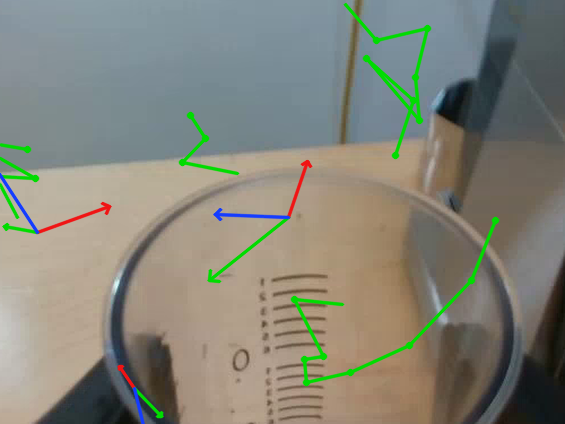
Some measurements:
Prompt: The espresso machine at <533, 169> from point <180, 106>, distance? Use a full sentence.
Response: Between the espresso machine at <533, 169> and point <180, 106>, the distance is 33.1 inches.

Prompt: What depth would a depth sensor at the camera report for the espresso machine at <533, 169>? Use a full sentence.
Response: The camera sees the espresso machine at <533, 169> at a depth of 12.4 inches.

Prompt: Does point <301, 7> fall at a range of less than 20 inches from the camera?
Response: No

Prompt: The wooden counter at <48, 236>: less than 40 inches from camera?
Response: Yes

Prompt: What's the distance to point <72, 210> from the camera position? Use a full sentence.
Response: Point <72, 210> appears at a camera distance of 22.6 inches.

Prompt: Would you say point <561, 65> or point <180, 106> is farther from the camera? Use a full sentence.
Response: In this photo, of point <561, 65> and point <180, 106>, the more distant one is point <180, 106>.

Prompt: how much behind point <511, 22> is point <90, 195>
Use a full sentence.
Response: Compared with point <511, 22>, point <90, 195> is farther from the lens by 10.1 inches.

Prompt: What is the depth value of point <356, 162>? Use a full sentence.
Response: The camera depth at point <356, 162> is 24.1 inches.

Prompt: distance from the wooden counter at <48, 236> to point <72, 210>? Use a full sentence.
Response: distance from the wooden counter at <48, 236> to point <72, 210> is roughly 1.3 inches

